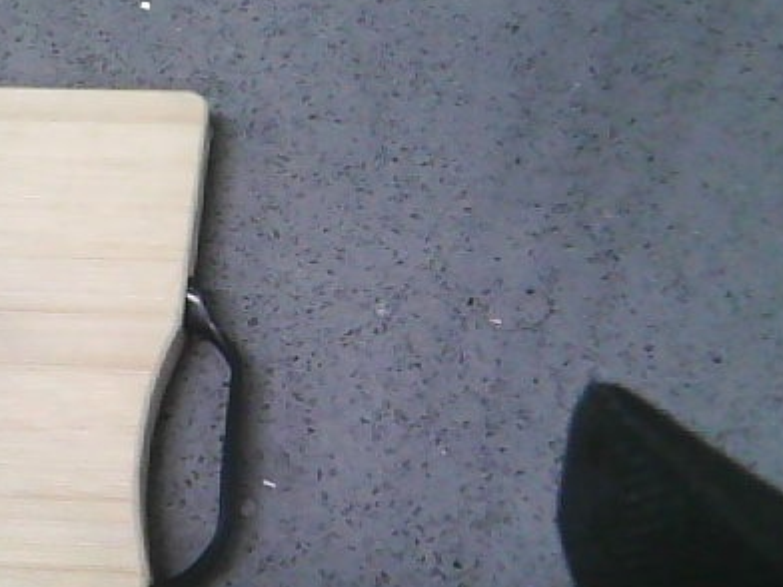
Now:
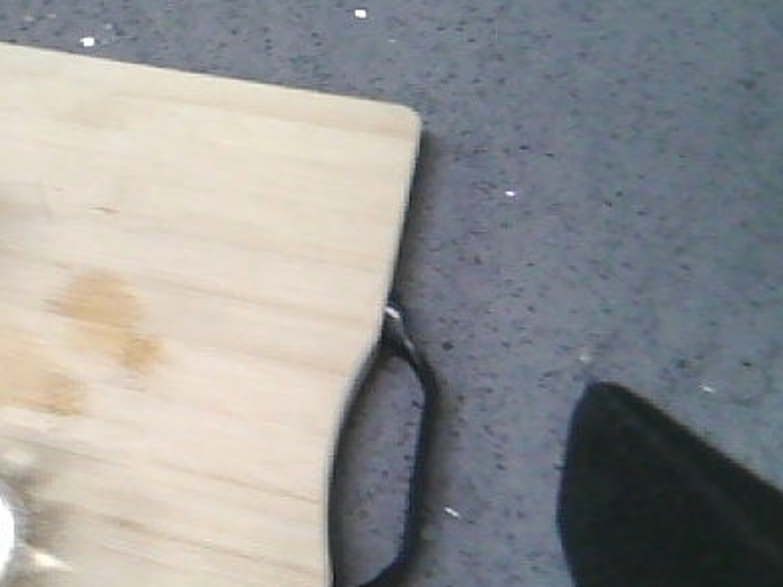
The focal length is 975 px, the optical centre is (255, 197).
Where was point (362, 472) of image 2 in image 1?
[179, 461]
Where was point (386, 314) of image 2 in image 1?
[187, 301]
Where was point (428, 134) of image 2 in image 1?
[220, 117]
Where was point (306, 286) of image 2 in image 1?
[104, 286]
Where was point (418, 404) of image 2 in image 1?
[227, 384]
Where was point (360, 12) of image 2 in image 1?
[145, 5]
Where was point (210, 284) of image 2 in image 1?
[6, 300]
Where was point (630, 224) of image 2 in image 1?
[416, 177]
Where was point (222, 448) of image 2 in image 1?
[30, 463]
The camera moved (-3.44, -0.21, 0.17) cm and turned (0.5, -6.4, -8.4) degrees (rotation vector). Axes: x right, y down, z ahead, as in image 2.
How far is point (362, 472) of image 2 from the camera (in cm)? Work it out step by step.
Same point in image 1: (179, 461)
Lens distortion: small
Corrected for the turn = (179, 461) rotated by (-0.5, 6.4, 8.4) degrees = (249, 463)
Disparity in x = 249 - 362 = -113 px
Pixels from centre = 249 - 255 = -6 px
Depth = (focal length * move right - pixels from centre * move ahead) / disparity = (975 * (-3.44) - (-6) * 0.17) / (-113) = (-3354 - (-1.02)) / (-113) = -3352.98 / (-113) = 29.7 cm
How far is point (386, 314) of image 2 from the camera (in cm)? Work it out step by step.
Same point in image 1: (187, 301)
Lens distortion: small
Corrected for the turn = (187, 301) rotated by (-0.5, 6.4, 8.4) degrees = (281, 306)
Disparity in x = 281 - 386 = -105 px
Pixels from centre = 281 - 255 = 26 px
Depth = (focal length * move right - pixels from centre * move ahead) / disparity = (975 * (-3.44) - 26 * 0.17) / (-105) = (-3354 - 4.42) / (-105) = -3358.42 / (-105) = 32.0 cm
